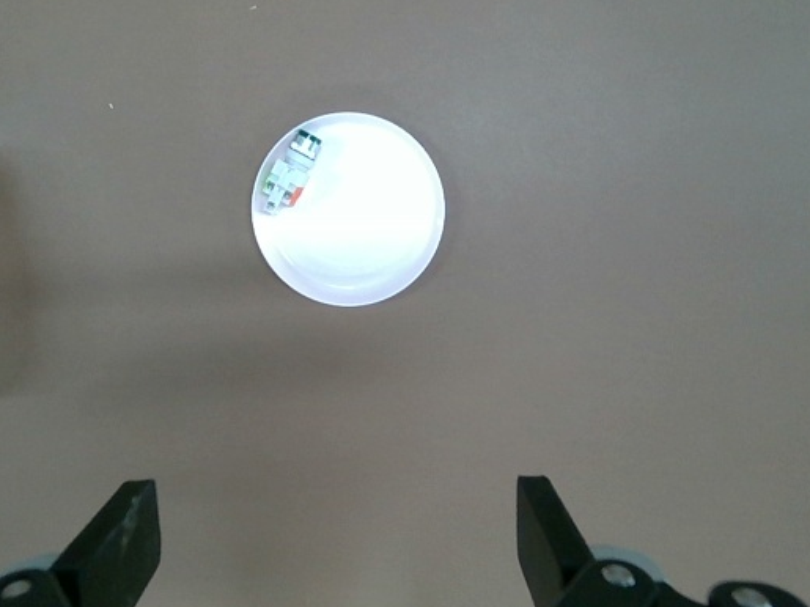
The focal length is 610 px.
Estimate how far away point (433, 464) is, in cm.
62.9
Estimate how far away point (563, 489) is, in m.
0.631
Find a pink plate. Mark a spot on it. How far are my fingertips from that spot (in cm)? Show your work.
Where the fingertips would meet: pixel (337, 489), depth ≈ 16.4 cm
Pink plate: pixel (375, 257), depth ≈ 59.9 cm
Forward = object depth - fingertip depth = 59.9 - 16.4 = 43.5 cm
Right of the fingertips ≈ 0.8 cm
Down from the fingertips ≈ -7.1 cm
Total distance = sqrt(forward^2 + right^2 + down^2) = sqrt(43.5^2 + 0.8^2 + (-7.1)^2) = 44.1 cm
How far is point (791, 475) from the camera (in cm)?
62.4
